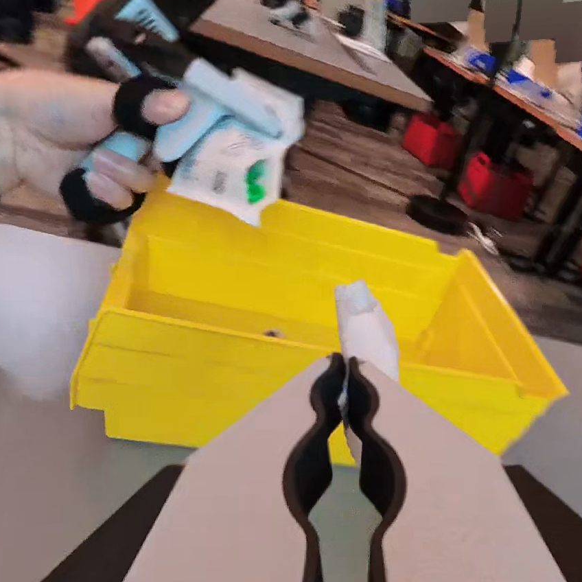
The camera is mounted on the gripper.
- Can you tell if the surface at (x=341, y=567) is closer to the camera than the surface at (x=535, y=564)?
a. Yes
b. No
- b
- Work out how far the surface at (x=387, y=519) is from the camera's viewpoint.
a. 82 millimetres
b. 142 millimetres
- a
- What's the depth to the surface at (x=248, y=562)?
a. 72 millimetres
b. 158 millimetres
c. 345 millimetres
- a
